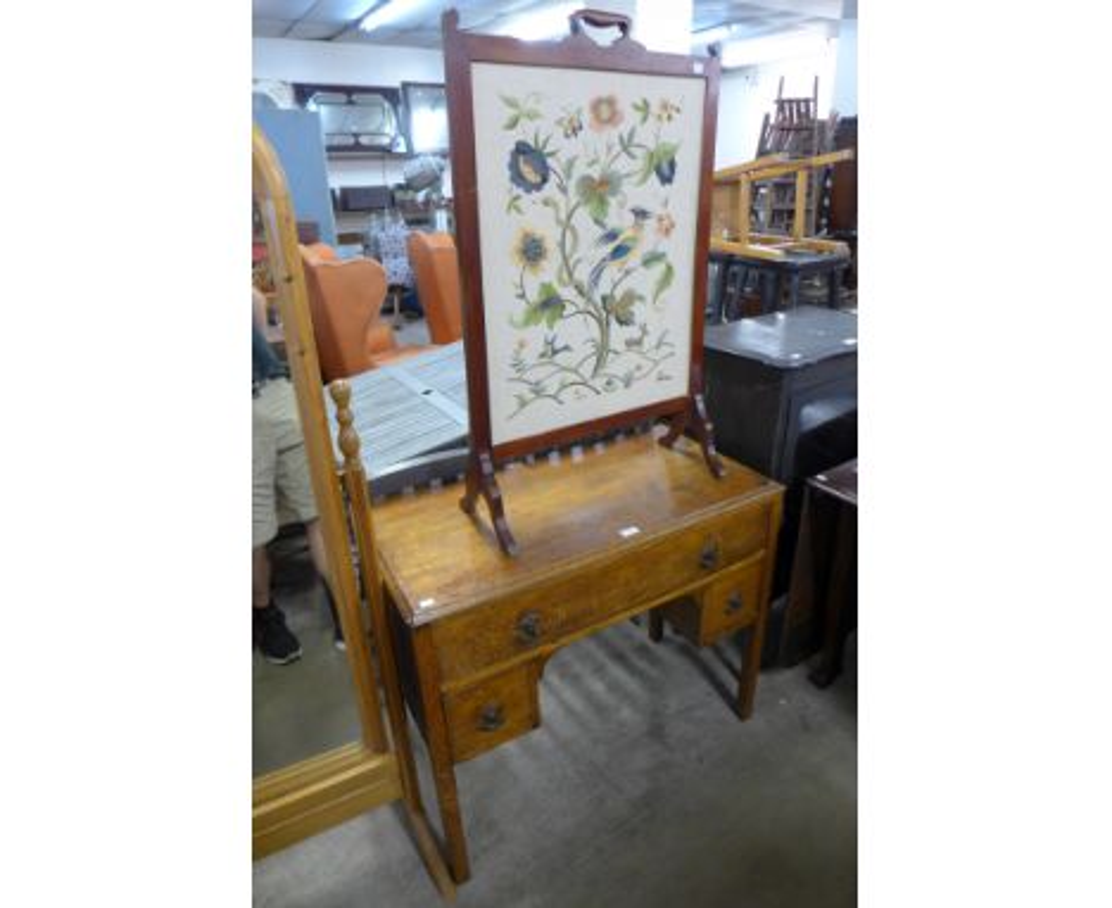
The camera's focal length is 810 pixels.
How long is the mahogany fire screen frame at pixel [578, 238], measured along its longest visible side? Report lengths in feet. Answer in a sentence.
The longest visible dimension of the mahogany fire screen frame at pixel [578, 238] is 2.9 feet.
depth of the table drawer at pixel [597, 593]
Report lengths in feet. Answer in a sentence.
In camera coordinates, the table drawer at pixel [597, 593] has a depth of 4.6 feet.
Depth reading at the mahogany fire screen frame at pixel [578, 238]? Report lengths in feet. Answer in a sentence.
The mahogany fire screen frame at pixel [578, 238] sits 4.3 feet from the camera.
